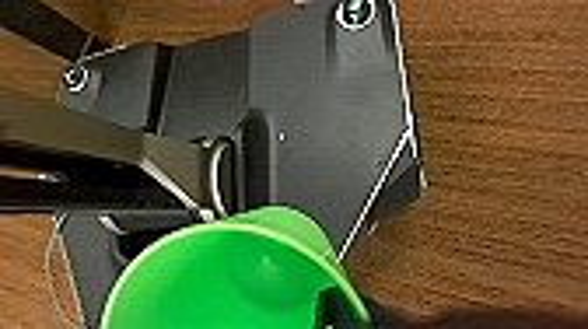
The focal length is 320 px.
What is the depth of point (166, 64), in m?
0.597
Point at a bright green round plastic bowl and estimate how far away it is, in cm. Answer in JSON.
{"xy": [215, 271], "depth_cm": 16.7}
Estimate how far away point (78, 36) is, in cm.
94.5
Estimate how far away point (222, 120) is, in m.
0.523
